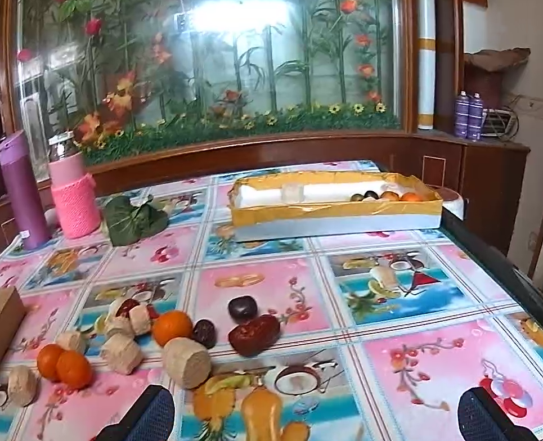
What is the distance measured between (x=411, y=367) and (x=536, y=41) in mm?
1763

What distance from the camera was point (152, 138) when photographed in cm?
143.5

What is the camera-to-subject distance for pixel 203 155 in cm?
139.6

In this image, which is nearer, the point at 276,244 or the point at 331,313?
the point at 331,313

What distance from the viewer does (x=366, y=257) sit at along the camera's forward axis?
390 millimetres

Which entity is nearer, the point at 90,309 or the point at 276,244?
the point at 90,309

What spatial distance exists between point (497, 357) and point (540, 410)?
6.3 centimetres

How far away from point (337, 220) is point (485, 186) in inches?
50.89

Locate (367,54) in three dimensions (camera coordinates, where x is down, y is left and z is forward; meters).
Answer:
(-0.775, -0.402, 1.403)

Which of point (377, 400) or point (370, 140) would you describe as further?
point (370, 140)

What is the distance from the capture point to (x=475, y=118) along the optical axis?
1.30 m

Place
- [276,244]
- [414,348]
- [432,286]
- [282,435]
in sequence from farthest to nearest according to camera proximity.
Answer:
1. [276,244]
2. [432,286]
3. [414,348]
4. [282,435]

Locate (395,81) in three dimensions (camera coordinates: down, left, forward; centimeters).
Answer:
(-66.1, -53.7, 143.3)

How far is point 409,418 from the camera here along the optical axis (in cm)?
18.5

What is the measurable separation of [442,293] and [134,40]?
151.0cm

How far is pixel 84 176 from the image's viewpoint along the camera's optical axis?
0.55 meters

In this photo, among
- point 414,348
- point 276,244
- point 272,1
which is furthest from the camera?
point 272,1

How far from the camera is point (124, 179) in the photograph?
1.40 metres

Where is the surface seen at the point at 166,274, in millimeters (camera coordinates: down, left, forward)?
(61, 126, 397)

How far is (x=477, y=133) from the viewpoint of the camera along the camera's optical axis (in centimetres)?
131.4

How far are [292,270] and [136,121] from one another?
4.333ft

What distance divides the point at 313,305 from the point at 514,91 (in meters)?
1.74

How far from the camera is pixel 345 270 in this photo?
1.212 feet
